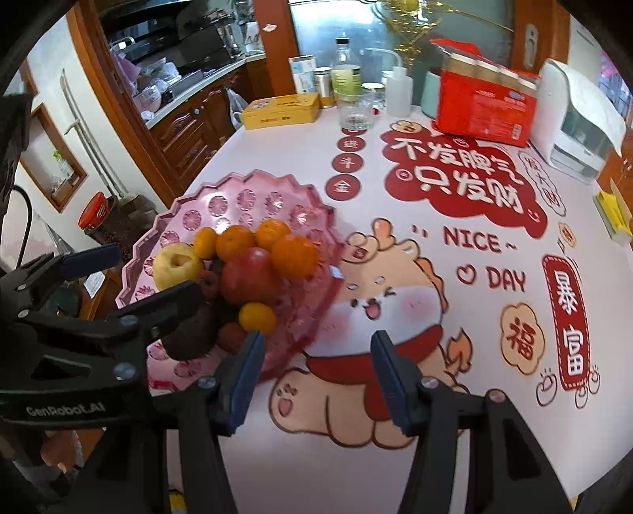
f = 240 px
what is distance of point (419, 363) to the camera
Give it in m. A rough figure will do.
0.22 m
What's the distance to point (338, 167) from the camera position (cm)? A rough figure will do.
38 cm
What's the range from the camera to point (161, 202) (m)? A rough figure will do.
1.09 m
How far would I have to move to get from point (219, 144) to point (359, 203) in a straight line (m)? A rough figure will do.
1.52 m
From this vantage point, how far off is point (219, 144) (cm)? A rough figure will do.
141 cm
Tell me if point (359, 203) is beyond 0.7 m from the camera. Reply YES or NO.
NO
